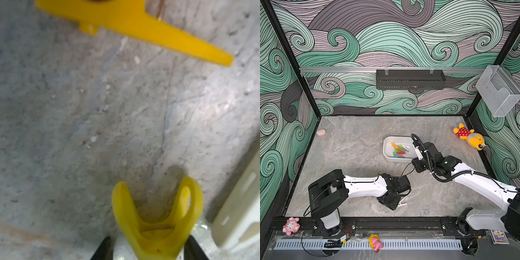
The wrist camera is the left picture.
**You're looking through the wrist camera. How would you move to aim straight at the yellow plastic clothespin at (156, 227)?**
right 0.4 cm / up 1.4 cm

